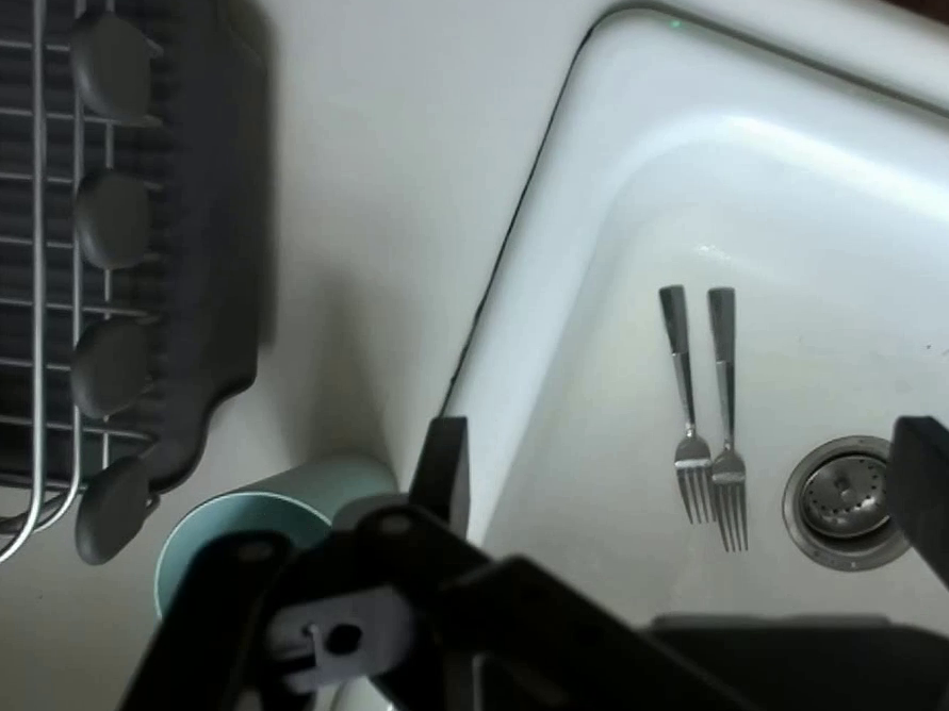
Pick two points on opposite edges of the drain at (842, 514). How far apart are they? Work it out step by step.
Real size ≈ 11.1 cm
Opposite edges: (829, 441), (853, 570)
Size in the image = √((853 - 829)² + (570 - 441)²) = 131 px
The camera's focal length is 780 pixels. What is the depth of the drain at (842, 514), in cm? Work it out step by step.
Distance from the camera = focal length · real size / size in the image = 780 · 11.1 / 131 = 66.1 cm
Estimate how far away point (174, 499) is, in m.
0.445
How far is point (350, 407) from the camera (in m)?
0.435
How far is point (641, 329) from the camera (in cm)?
60.0
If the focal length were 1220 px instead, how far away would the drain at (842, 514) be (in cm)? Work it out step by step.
Distance from the camera = focal length · real size / size in the image = 1220 · 11.1 / 131 = 103.4 cm
